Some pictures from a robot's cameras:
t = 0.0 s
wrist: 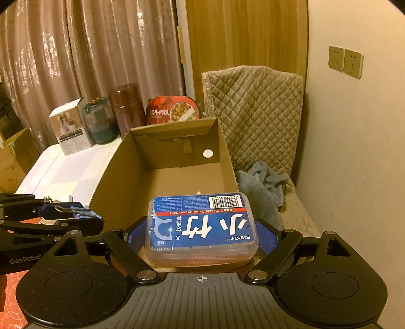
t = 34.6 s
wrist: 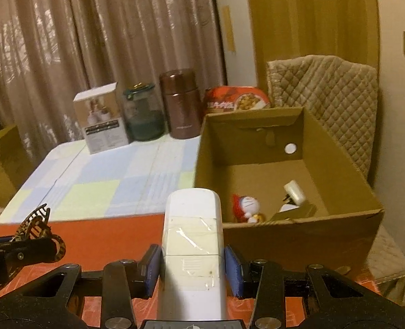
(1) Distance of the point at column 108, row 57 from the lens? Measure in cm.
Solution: The depth is 143.4 centimeters.
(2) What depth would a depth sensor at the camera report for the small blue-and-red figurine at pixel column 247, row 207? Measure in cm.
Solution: 39.3 centimeters.
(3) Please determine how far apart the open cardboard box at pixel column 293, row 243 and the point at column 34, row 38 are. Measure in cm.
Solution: roughly 191.2 centimeters
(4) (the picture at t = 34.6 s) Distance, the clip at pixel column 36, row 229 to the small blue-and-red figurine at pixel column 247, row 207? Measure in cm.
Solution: About 30.0 centimeters, straight-line.
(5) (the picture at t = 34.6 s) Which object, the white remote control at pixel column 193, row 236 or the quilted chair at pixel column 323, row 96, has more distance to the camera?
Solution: The quilted chair, I'd say.
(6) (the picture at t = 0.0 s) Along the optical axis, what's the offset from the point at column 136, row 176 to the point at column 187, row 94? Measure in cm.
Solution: Approximately 83.1 centimeters.
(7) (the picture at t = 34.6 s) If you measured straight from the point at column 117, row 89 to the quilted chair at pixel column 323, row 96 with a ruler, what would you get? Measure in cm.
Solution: Around 65.3 centimeters, point to point.
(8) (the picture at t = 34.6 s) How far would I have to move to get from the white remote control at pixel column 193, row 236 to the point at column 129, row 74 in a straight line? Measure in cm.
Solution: About 162.0 centimeters.
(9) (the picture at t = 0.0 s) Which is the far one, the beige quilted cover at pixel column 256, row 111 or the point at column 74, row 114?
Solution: The more distant is the beige quilted cover at pixel column 256, row 111.
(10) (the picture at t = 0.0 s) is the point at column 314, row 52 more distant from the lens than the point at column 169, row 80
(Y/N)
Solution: N.
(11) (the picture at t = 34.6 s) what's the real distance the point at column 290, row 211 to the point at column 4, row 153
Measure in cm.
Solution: Looks like 133.5 centimeters.
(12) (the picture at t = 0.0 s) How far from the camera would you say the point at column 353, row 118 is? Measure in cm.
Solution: Around 47.2 centimeters.
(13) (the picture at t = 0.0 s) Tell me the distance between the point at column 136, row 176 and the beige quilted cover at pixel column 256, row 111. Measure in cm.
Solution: Approximately 51.0 centimeters.
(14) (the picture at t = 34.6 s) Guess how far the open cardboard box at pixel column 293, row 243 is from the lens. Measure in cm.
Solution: Estimated at 24.5 centimeters.
